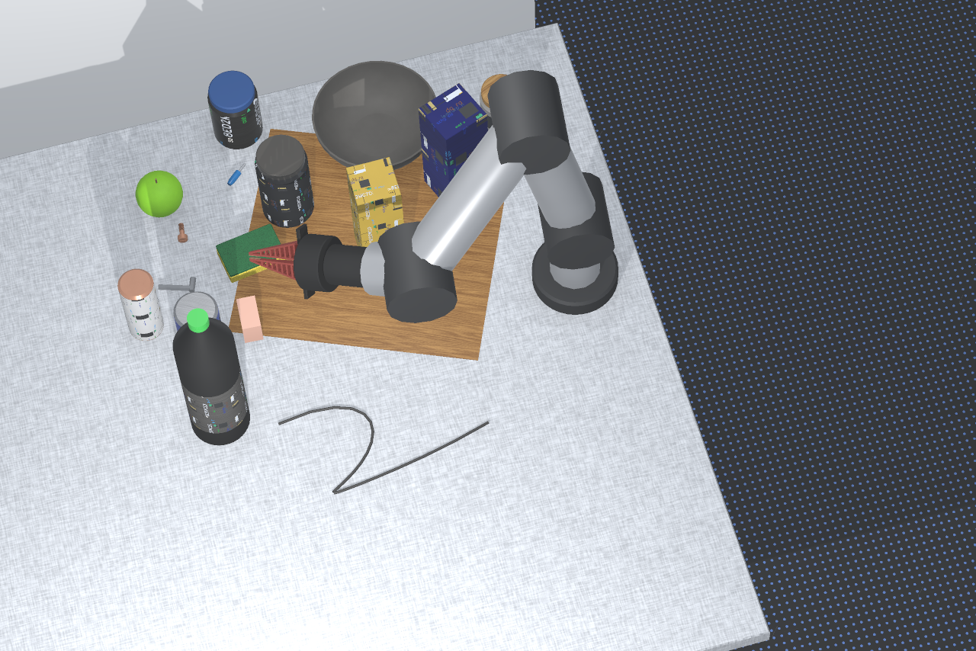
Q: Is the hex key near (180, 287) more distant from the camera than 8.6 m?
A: no
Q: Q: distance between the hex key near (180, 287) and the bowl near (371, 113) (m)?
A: 0.42 m
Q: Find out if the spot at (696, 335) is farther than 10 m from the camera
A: no
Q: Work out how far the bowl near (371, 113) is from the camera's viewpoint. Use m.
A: 4.70 m
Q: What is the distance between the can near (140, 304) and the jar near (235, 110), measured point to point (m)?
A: 0.36 m
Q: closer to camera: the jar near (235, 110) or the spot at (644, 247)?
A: the jar near (235, 110)
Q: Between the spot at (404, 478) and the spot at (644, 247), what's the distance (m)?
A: 1.35 m
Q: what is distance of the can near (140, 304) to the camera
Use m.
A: 4.42 m
